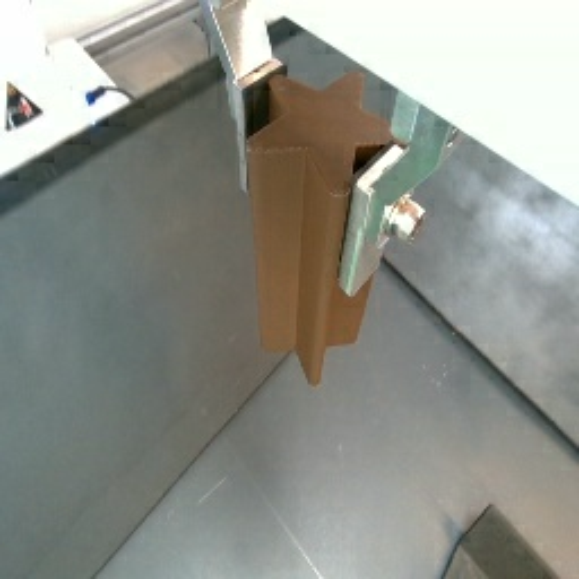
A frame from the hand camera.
**farther from camera: the spot at 44,369 or the spot at 473,227? Reply in plain English.**
The farther one is the spot at 473,227.

**What distance separates the spot at 403,304 from the camera? Reply in plain English.**
The camera is 0.425 meters from the spot at 403,304.

**what's the real distance the spot at 473,227 to the spot at 109,489
Reply in plain English.**
approx 0.411 meters

**Find the real distance, not the image one, between the spot at 19,154 and the spot at 166,521. Reply in plain English.**
Around 0.302 meters.

**What is the direct line distance between the spot at 173,200 and the spot at 403,304? Reply in plain English.**
0.279 meters

**How far into the scene is the spot at 109,489, counting from the camera? Reply in plain English.**
Approximately 0.284 meters.

